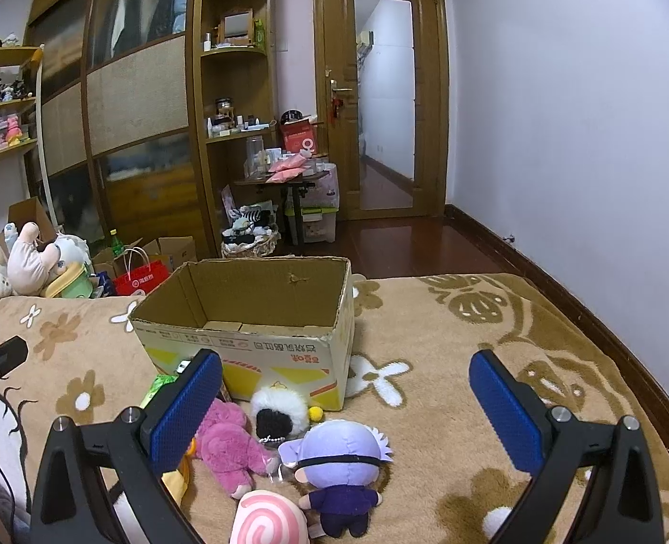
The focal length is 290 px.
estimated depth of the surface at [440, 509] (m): 0.180
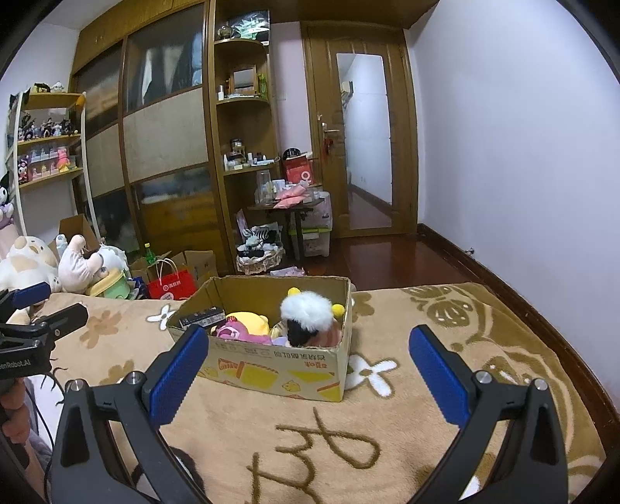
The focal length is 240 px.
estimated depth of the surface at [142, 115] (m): 1.053
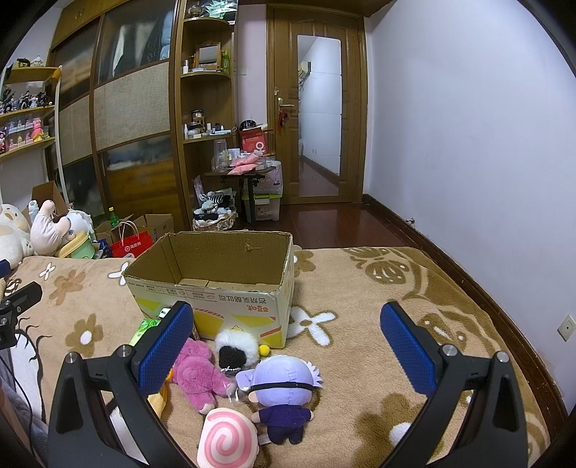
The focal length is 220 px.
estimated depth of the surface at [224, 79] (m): 1.189
